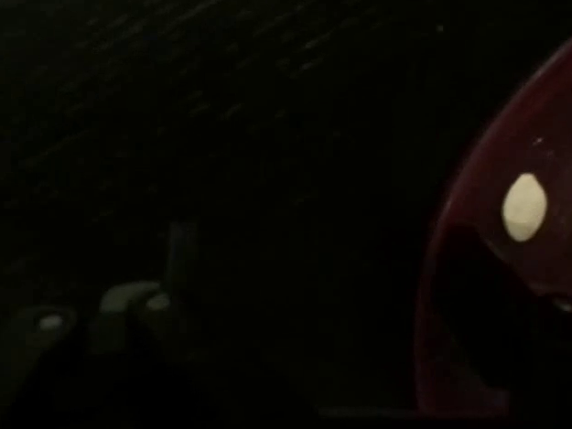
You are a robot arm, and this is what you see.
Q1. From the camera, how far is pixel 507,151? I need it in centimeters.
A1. Approximately 18.3 centimeters.

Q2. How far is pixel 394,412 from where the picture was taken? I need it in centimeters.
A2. Close to 20.7 centimeters.

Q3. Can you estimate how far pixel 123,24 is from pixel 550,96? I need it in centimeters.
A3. Close to 10.9 centimeters.

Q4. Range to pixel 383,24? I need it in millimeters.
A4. Estimated at 172 millimeters.

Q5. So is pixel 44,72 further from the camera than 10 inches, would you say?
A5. no

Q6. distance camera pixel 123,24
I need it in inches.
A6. I'd estimate 6.1 inches.

